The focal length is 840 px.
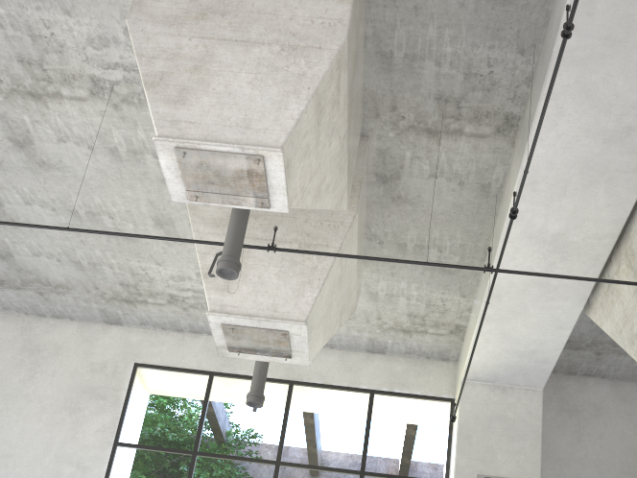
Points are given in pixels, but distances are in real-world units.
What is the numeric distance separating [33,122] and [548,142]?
21.7ft

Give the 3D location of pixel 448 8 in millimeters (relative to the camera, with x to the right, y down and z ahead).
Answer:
(1337, -2324, 9130)

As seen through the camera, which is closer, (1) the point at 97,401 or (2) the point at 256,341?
(2) the point at 256,341

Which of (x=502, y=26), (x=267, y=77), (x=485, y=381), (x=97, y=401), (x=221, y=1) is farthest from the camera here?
(x=97, y=401)

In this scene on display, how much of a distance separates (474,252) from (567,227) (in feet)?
7.14

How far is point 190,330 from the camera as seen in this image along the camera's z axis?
1582 cm

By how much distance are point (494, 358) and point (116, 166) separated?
650 centimetres

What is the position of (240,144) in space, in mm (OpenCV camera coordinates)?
(-617, -731, 6922)

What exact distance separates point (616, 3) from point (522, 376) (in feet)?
24.5

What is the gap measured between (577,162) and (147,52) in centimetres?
481

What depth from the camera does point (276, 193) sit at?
731 centimetres

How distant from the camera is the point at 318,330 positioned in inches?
396

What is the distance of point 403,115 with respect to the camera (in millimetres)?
10460

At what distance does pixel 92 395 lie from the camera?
15212 mm

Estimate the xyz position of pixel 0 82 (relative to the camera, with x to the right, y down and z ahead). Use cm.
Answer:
(-394, -190, 1103)

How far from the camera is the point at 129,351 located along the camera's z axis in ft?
51.6

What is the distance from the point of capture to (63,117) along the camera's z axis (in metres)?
11.4

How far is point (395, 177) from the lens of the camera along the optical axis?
1139 centimetres

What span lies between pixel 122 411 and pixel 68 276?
255cm

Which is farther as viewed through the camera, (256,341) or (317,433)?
(317,433)

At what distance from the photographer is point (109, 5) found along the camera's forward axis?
9.77 metres

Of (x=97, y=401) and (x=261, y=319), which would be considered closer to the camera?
(x=261, y=319)

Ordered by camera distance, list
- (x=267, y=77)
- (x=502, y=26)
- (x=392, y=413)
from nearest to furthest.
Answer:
(x=267, y=77) → (x=502, y=26) → (x=392, y=413)
